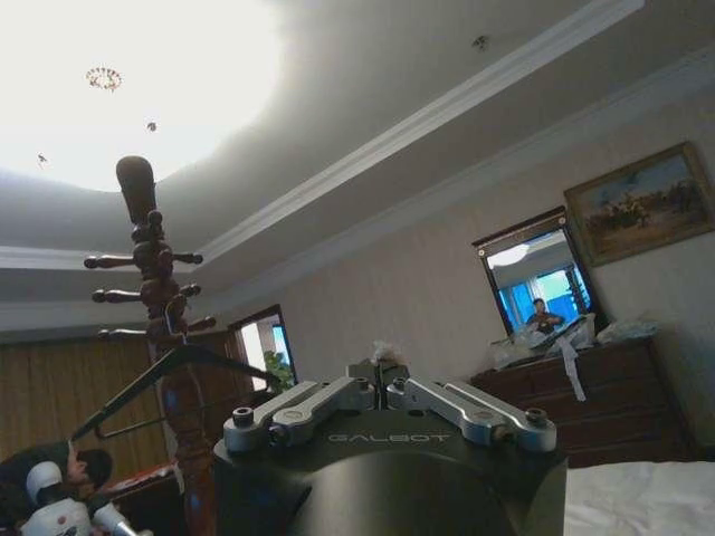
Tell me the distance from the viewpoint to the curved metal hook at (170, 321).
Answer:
About 3.1 feet.
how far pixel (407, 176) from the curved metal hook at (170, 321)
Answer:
About 9.3 feet.
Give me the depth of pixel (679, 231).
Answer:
About 9.6 feet.
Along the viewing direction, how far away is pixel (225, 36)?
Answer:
About 5.8 feet.
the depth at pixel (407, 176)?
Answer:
About 11.5 feet.
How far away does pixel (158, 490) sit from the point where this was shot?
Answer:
About 9.5 feet.
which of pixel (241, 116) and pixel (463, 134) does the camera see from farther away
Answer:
Pixel (463, 134).
